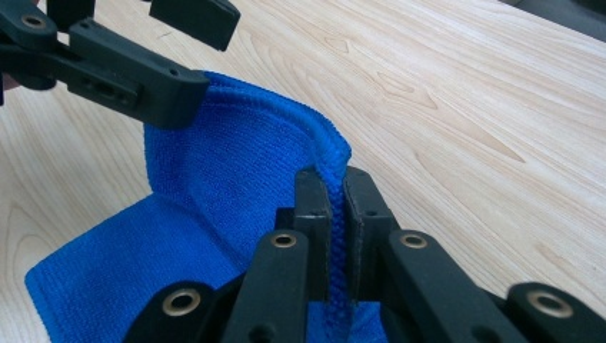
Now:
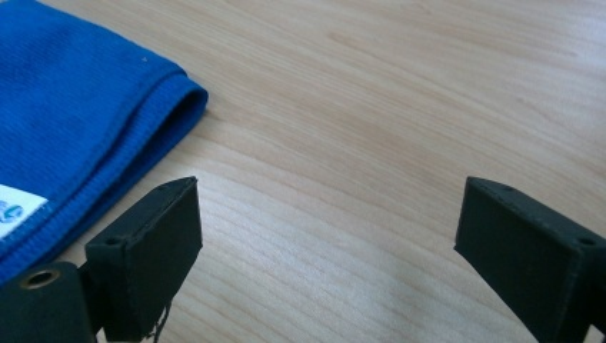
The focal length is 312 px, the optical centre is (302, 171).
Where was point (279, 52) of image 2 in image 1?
[480, 256]
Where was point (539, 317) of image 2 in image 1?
on the gripper
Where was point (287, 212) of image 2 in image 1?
out of view
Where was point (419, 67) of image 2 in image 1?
out of view
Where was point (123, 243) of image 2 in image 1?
on the gripper
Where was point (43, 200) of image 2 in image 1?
out of view
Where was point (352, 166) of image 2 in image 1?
out of view
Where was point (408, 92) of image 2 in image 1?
out of view
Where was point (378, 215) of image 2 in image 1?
out of view
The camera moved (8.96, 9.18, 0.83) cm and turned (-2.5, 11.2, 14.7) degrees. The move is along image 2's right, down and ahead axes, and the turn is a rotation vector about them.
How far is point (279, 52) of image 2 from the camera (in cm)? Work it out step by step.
Same point in image 1: (480, 256)
Lens distortion: small
With the camera's turn undone = (480, 256) rotated by (2.5, -11.2, -14.7) degrees = (418, 199)
Disparity in y = 199 - 52 = 147 px
Pixels from centre = 199 - 171 = 28 px
Depth = (focal length * move down - pixels from centre * move ahead) / disparity = (312 * 9.18 - 28 * 0.83) / 147 = (2864.16 - 23.24) / 147 = 2840.92 / 147 = 19.3 cm
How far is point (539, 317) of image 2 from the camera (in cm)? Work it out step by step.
Same point in image 1: it moves with the camera, so can't triangulate
Depth by eye ~ 6.6 cm
